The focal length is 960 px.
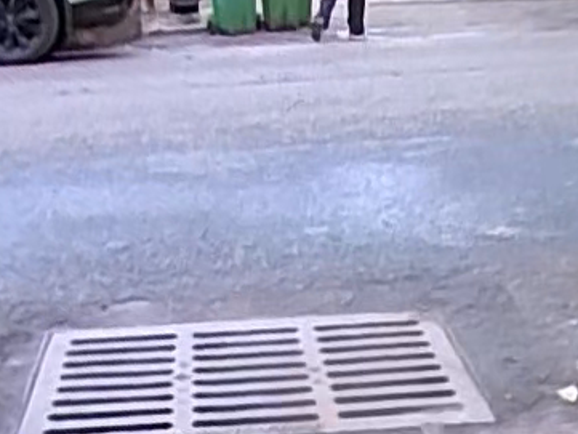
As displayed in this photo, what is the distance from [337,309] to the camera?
6.220 ft

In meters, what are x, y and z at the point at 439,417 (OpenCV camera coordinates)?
(0.233, 0.309, 1.476)

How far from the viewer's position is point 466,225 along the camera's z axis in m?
2.345

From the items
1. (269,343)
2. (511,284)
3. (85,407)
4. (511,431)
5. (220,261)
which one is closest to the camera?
(511,431)

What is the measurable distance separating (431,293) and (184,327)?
515 mm

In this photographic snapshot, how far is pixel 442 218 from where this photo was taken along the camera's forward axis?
95.60 inches

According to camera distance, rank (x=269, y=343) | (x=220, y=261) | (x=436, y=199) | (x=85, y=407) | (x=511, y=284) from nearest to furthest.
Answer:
(x=85, y=407)
(x=269, y=343)
(x=511, y=284)
(x=220, y=261)
(x=436, y=199)

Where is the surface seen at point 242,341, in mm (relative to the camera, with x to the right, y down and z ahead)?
(-86, 231, 1768)

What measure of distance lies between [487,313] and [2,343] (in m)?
0.916

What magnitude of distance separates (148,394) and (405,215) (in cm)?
106.7

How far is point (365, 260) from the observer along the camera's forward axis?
7.175 feet

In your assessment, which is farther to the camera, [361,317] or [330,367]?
[361,317]

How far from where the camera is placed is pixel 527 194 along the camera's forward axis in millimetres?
2654

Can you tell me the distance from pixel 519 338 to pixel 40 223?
4.711ft

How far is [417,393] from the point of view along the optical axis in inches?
61.04

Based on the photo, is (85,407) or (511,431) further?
(85,407)

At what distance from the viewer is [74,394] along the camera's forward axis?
1619mm

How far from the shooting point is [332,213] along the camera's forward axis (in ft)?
8.834

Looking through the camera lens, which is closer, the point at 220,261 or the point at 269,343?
the point at 269,343

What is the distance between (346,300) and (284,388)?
1.257ft

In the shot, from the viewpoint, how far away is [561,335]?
5.534ft

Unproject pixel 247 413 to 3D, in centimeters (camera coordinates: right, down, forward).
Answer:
(-6.7, 31.8, 153.4)

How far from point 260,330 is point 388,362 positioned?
270 millimetres
